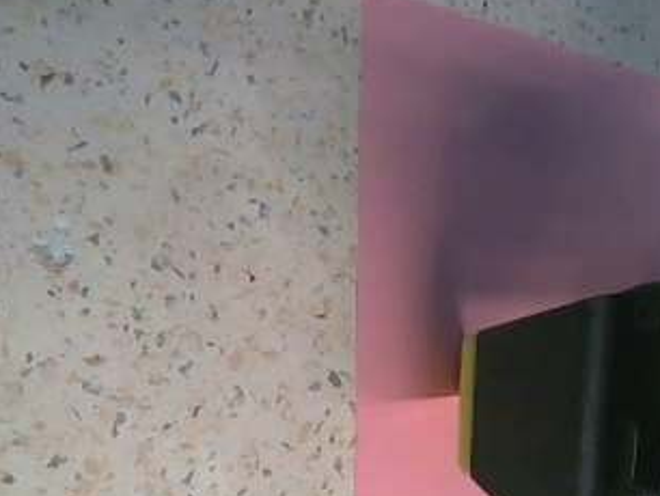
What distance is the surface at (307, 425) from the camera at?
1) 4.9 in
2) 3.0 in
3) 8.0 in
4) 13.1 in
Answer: 3
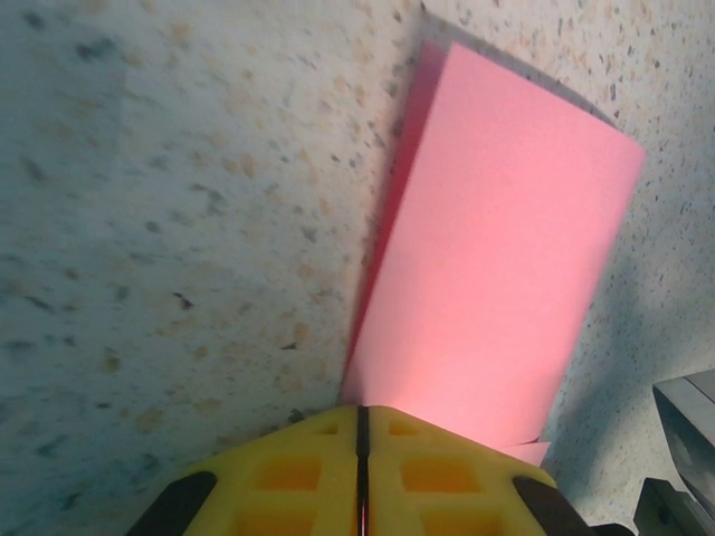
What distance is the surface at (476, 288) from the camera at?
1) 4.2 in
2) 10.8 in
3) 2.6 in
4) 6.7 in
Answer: 1
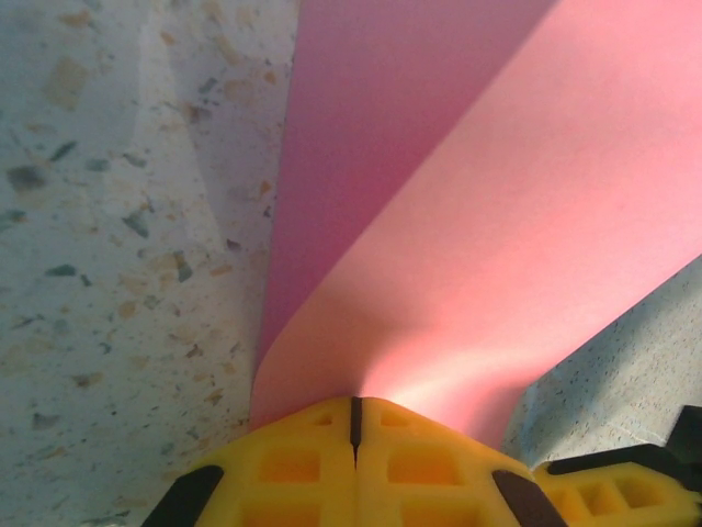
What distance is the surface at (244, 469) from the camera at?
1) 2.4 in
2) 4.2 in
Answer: 1
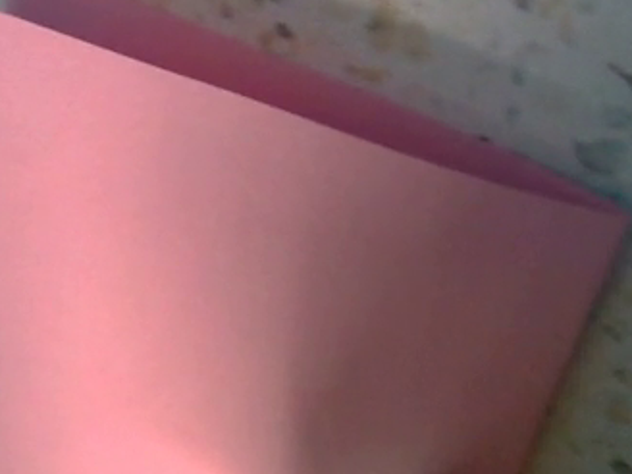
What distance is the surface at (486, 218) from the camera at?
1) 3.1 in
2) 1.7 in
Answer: 1
